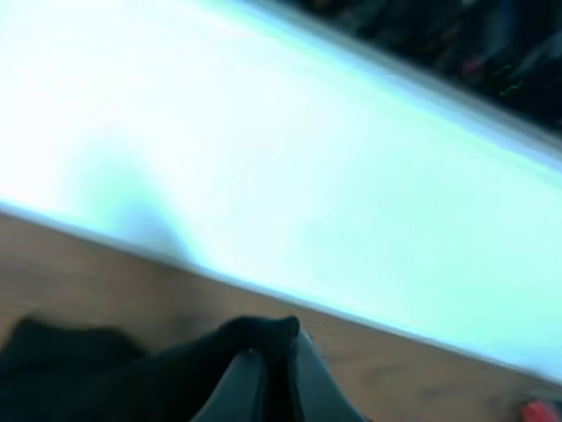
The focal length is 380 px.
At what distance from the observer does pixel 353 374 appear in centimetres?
57.3

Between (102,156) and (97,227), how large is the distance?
13.1cm

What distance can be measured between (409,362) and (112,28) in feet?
2.077

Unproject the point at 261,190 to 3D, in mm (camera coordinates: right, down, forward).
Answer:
(-25, -26, 484)

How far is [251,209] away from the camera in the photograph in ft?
1.659

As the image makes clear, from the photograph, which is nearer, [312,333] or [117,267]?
[117,267]

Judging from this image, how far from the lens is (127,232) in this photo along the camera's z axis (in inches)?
21.66

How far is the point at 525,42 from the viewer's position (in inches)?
15.31

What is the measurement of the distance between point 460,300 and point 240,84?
0.468 metres

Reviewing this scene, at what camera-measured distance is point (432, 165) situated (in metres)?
0.443

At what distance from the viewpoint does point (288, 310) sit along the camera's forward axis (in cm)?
60.6

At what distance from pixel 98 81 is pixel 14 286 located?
0.273 metres

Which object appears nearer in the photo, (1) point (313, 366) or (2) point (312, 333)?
(1) point (313, 366)

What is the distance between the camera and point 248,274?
59.2 cm

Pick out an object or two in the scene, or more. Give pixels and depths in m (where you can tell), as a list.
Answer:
- black cloth [124, 375]
- white wall [253, 154]: 0.450 m

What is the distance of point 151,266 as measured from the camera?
56.0 cm

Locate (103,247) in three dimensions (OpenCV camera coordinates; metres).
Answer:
(-0.258, 0.054, 0.549)

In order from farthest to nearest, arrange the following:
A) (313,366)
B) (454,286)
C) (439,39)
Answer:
(454,286), (439,39), (313,366)
